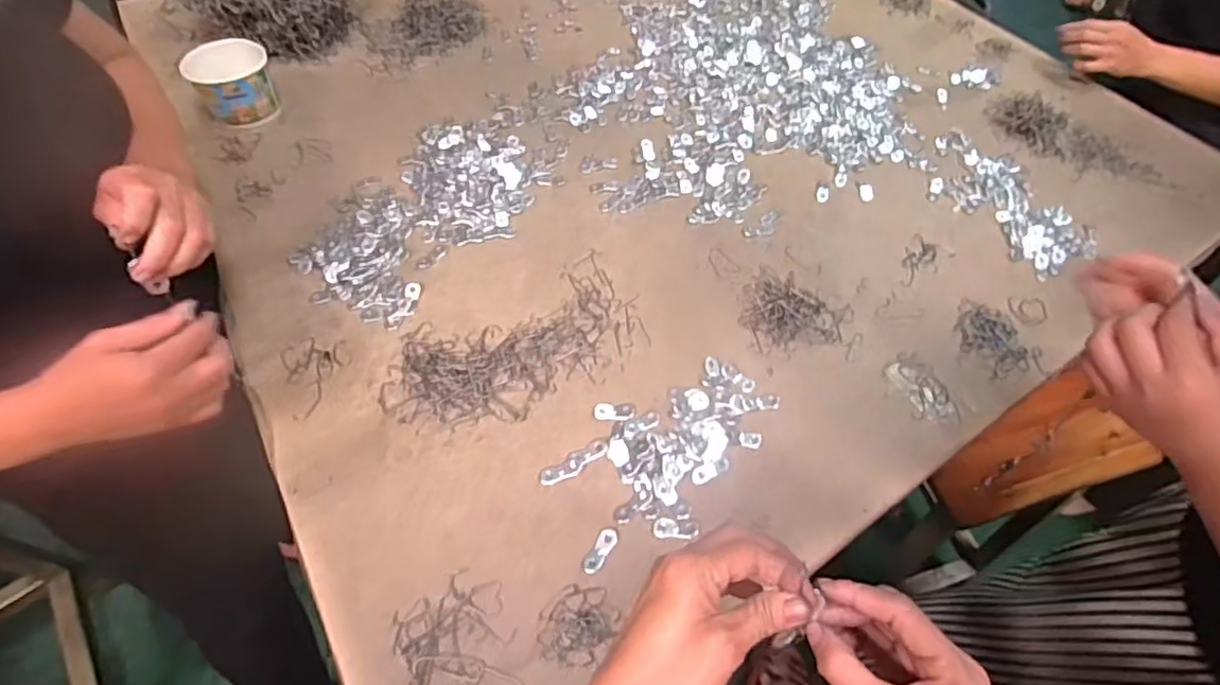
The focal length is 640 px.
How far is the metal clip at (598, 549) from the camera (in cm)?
52.2
